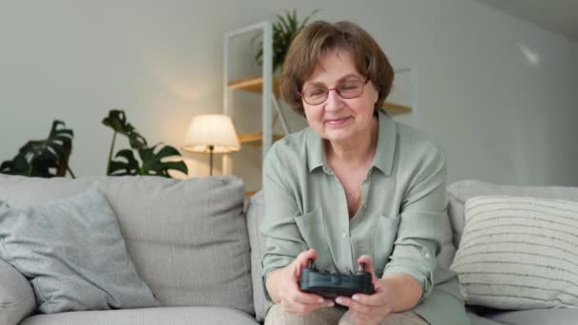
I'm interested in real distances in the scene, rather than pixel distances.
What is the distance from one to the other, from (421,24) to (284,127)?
211cm

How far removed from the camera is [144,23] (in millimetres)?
3633

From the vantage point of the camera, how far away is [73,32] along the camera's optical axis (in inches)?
132

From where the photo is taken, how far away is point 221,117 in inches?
138

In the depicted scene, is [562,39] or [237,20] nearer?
[237,20]

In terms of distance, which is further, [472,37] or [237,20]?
[472,37]

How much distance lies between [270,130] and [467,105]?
2.84m

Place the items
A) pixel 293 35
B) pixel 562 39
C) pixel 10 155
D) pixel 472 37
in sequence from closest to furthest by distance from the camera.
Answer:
1. pixel 10 155
2. pixel 293 35
3. pixel 472 37
4. pixel 562 39

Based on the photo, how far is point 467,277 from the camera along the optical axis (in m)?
1.72

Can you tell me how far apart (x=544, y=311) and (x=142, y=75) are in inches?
104

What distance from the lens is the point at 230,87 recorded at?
3914mm

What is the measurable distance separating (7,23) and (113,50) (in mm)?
579

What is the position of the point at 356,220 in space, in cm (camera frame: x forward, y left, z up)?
(134, -14, -12)

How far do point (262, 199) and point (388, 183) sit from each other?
0.63 m

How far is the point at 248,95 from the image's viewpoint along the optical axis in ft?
13.5

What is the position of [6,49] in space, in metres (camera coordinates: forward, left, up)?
(3.09, 1.37, 0.54)

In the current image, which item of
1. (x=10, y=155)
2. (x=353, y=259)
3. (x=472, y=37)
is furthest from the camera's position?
(x=472, y=37)

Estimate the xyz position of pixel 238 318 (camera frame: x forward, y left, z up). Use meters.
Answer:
(1.61, 0.13, -0.39)

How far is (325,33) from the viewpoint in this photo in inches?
51.5

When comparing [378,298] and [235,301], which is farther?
[235,301]

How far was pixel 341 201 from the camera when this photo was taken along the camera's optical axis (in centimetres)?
134

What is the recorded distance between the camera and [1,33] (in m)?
3.07

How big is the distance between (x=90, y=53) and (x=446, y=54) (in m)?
3.33
